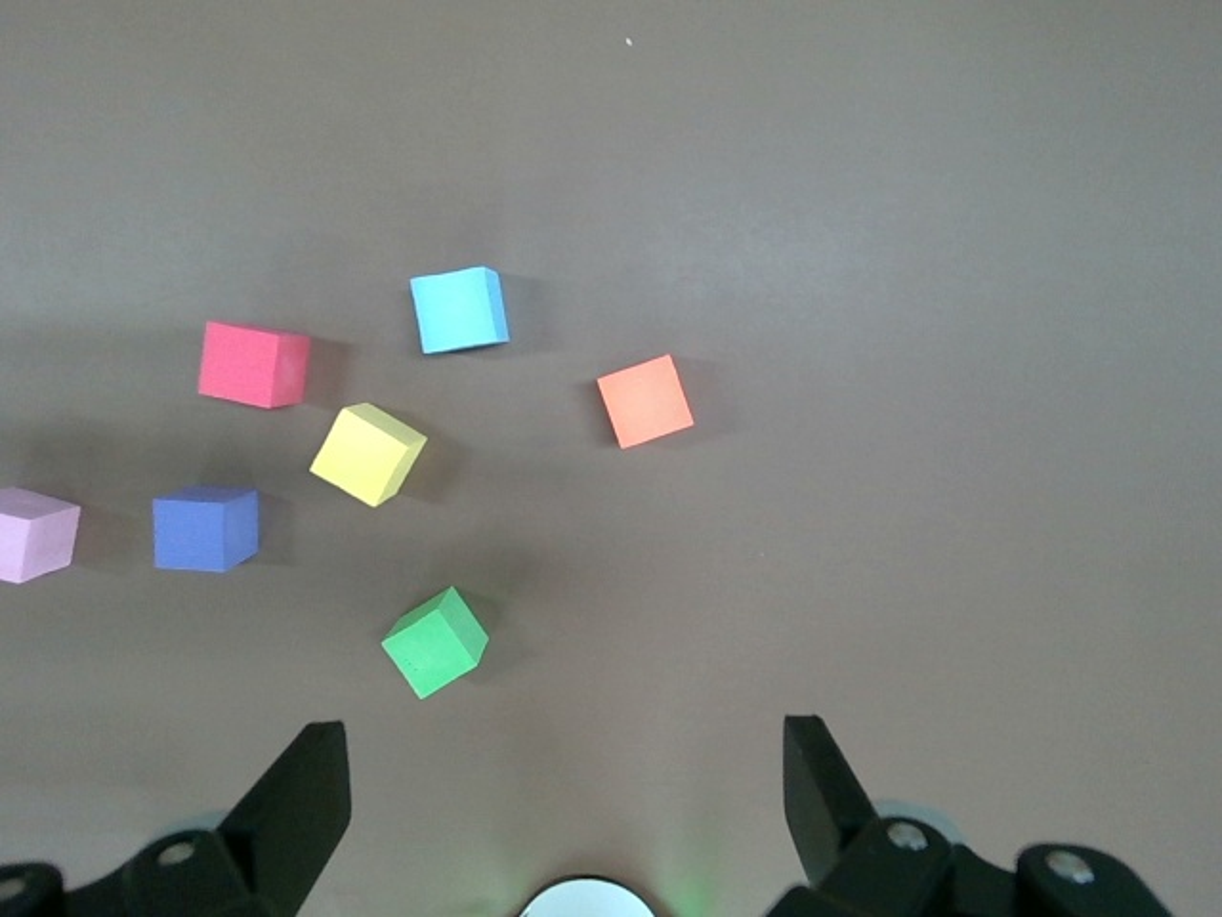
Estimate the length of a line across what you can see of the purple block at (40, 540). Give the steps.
True span: about 7.2 cm
Opposite edges: (40, 495), (40, 575)
Apparent span = 575 - 495 = 80 px
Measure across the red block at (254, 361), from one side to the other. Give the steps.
True span: about 6.2 cm
Opposite edges: (249, 404), (259, 328)
Apparent span = sqrt((259 - 249)^2 + (404 - 328)^2) = 77 px
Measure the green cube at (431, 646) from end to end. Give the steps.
True span: about 7.6 cm
Opposite edges: (399, 668), (474, 618)
Apparent span = sqrt((474 - 399)^2 + (668 - 618)^2) = 90 px
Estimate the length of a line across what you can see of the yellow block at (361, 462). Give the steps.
True span: about 7.4 cm
Opposite edges: (345, 492), (389, 415)
Apparent span = sqrt((389 - 345)^2 + (492 - 415)^2) = 89 px
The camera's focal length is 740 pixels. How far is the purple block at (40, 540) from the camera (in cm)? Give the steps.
Distance = focal length * true span / apparent span = 740 * 7.2 / 80 = 66.6 cm
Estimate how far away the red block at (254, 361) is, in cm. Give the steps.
Distance = focal length * true span / apparent span = 740 * 6.2 / 77 = 59.6 cm
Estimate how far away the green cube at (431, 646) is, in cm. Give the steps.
Distance = focal length * true span / apparent span = 740 * 7.6 / 90 = 62.5 cm
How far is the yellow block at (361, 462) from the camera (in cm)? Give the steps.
Distance = focal length * true span / apparent span = 740 * 7.4 / 89 = 61.5 cm
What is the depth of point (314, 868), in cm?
13.0
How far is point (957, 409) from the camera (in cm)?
64.8
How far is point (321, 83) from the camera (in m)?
0.614
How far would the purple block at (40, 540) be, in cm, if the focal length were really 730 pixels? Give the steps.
Distance = focal length * true span / apparent span = 730 * 7.2 / 80 = 65.7 cm
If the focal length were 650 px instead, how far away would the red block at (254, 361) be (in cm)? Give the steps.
Distance = focal length * true span / apparent span = 650 * 6.2 / 77 = 52.3 cm
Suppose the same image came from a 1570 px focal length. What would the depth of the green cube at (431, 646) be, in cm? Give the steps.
Distance = focal length * true span / apparent span = 1570 * 7.6 / 90 = 132.6 cm
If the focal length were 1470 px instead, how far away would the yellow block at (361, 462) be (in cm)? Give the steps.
Distance = focal length * true span / apparent span = 1470 * 7.4 / 89 = 122.2 cm
